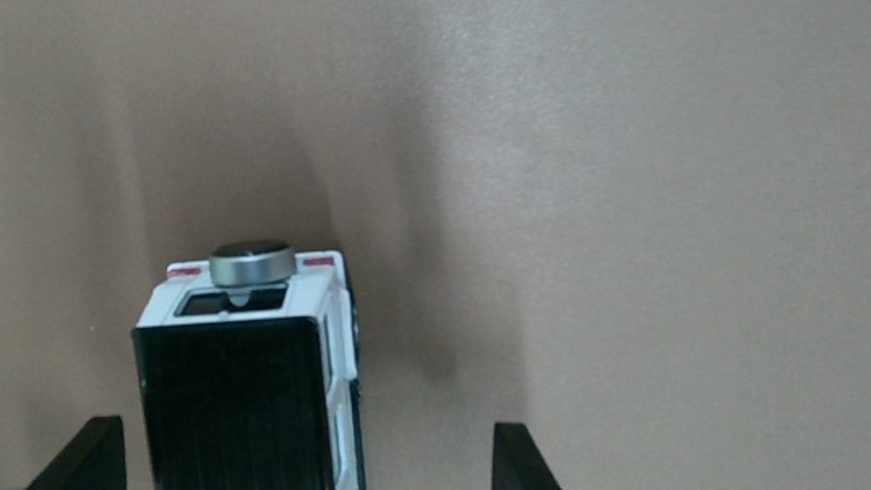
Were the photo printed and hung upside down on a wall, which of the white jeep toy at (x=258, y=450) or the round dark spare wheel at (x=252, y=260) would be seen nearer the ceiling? the white jeep toy
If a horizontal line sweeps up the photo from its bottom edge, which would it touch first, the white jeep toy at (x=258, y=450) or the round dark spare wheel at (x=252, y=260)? the white jeep toy
